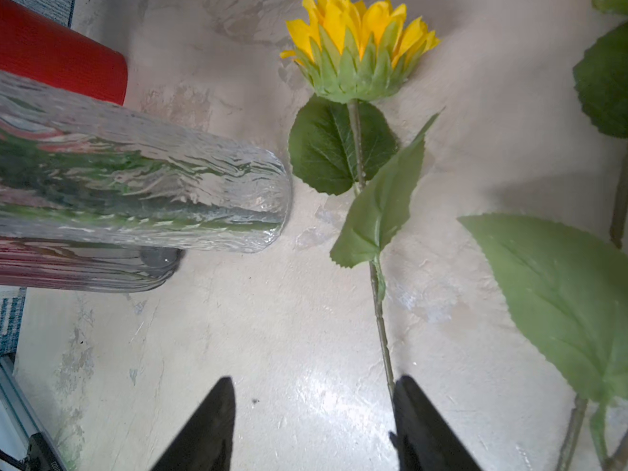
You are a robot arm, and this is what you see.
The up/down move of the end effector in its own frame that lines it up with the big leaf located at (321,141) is 0.037 m up.
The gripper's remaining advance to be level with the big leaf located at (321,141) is 0.138 m.
